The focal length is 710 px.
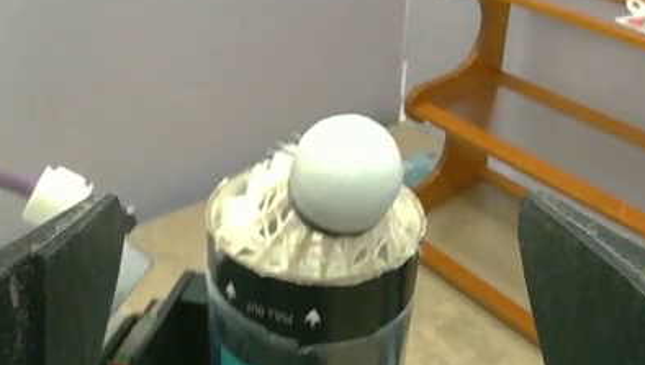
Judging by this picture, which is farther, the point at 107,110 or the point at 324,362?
the point at 107,110

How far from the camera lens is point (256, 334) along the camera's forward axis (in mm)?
205

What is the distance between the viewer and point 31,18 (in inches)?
27.48

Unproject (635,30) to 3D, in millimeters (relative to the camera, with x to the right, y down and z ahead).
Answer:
(262, -127, 582)

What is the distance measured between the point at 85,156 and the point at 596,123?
1.837 feet

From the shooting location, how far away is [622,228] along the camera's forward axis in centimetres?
59.1

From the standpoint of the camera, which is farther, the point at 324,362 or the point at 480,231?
the point at 480,231

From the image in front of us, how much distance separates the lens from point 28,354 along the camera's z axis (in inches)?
4.09

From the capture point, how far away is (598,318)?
0.11m

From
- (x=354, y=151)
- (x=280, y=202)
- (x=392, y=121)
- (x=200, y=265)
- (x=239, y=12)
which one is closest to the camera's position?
(x=354, y=151)

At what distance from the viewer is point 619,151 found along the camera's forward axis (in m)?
0.73

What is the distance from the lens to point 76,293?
0.402 feet

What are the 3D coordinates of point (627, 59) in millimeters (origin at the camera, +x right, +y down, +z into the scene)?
(308, -124, 706)

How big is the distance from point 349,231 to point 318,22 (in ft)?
2.51

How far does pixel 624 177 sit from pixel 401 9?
40.0 cm

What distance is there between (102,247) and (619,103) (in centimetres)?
69.3

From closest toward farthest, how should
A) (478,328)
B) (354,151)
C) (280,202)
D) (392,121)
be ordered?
1. (354,151)
2. (280,202)
3. (478,328)
4. (392,121)

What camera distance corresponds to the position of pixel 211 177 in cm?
93.1

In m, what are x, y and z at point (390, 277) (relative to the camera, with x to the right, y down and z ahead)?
(0.019, 0.026, 0.197)

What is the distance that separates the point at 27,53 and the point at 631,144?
0.62m

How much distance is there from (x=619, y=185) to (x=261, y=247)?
64.4 cm

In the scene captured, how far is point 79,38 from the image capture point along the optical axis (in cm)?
73.6

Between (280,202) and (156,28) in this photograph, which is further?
(156,28)
